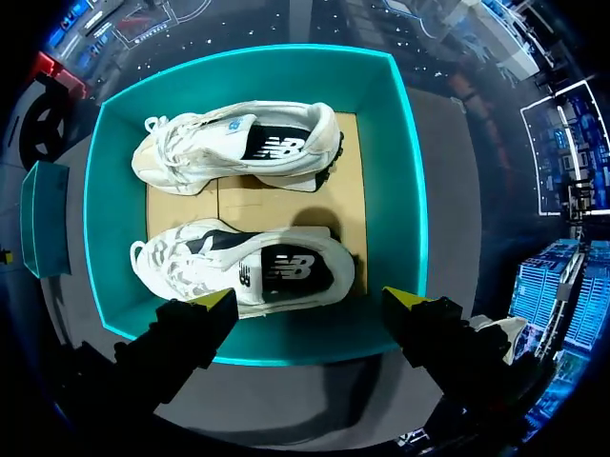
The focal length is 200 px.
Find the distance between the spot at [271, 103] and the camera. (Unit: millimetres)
Roughly 185 millimetres from the viewpoint.

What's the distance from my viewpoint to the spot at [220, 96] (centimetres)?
I'd say 20.7 centimetres.

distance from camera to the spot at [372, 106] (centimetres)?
It's about 21.7 centimetres away.

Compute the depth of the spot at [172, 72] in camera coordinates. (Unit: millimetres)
Estimated at 136 millimetres.

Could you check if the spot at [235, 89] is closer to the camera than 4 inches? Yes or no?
no

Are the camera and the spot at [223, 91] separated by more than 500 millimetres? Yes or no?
no

